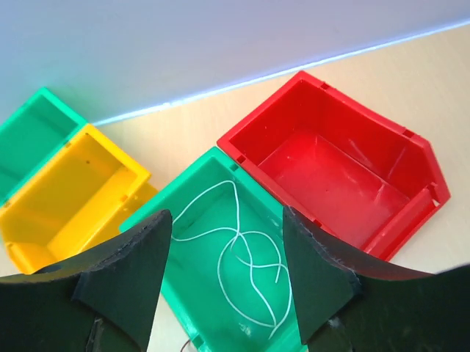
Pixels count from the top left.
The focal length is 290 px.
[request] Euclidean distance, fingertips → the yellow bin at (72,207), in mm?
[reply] 296mm
